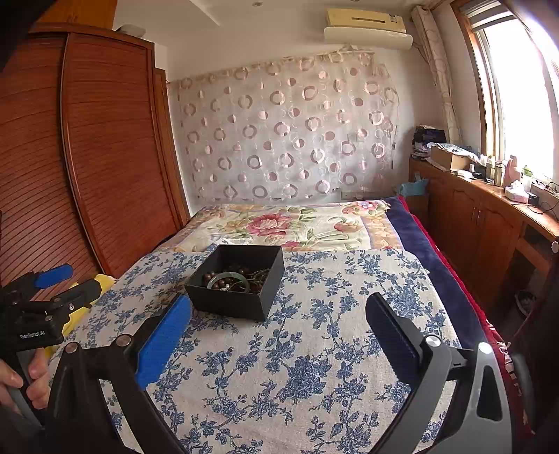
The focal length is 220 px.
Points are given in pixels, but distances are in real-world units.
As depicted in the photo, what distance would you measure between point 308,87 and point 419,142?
3.946 feet

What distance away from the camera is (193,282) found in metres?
0.328

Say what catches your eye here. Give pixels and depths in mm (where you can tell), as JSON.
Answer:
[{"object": "blue-flowered cloth", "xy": [307, 356], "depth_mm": 237}, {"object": "pale green bangle", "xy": [229, 281]}, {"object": "black open box", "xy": [234, 302], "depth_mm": 291}]

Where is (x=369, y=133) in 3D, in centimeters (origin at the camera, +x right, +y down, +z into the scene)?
(88.2, -99.0, 178.5)

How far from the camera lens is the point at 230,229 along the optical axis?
4.312 ft

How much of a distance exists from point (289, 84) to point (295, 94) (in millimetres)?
130

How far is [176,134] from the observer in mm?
2040

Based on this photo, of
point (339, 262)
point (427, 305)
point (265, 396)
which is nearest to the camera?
point (265, 396)

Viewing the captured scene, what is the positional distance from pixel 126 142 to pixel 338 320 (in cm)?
129.2

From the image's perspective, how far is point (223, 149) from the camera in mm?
2087

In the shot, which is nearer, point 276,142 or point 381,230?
point 381,230

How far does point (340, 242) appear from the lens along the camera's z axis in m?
1.007

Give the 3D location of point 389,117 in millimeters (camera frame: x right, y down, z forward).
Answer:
(1084, -1159, 1665)

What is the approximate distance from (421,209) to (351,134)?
38.06 inches

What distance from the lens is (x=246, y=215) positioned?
146.4 cm

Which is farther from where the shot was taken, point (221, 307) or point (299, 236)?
point (299, 236)

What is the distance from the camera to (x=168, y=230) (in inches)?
52.68

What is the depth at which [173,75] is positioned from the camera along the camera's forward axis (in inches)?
67.12
